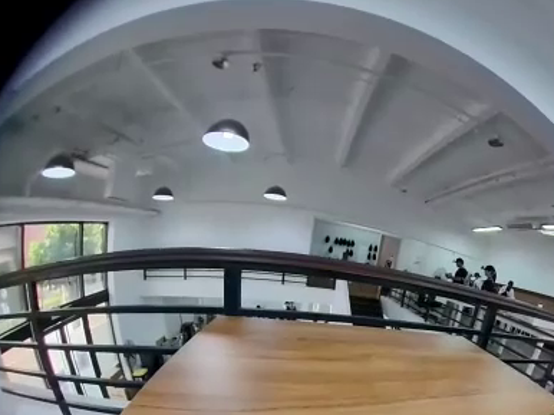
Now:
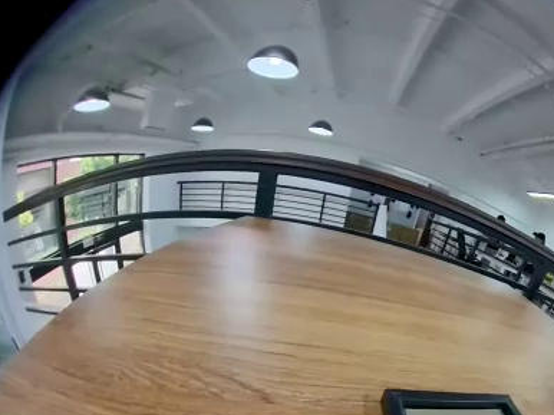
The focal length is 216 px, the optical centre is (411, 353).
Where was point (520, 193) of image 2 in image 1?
[466, 230]
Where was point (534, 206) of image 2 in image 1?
[480, 240]
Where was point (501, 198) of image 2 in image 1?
[450, 238]
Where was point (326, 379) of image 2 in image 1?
out of view
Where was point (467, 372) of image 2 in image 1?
out of view
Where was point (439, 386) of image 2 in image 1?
out of view
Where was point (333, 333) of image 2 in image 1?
out of view
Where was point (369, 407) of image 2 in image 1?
out of view
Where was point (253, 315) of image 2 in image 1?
out of view
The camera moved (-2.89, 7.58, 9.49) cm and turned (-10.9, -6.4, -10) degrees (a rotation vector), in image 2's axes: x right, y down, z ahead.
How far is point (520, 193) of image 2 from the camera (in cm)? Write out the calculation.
In image 1: (466, 230)
Lens distortion: too large to triangulate
Depth ≈ 460.1 cm
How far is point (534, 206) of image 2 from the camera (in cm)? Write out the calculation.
In image 1: (480, 240)
Lens distortion: too large to triangulate
Depth ≈ 471.9 cm
